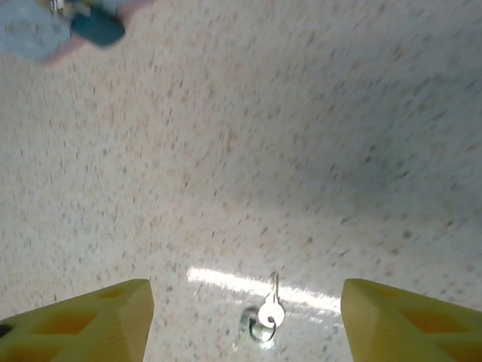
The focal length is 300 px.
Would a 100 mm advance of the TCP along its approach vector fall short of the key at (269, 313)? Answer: No
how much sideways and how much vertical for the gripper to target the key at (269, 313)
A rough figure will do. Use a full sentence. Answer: Before approaching the key at (269, 313), the arm must first move 14 mm to the right and 68 mm down.
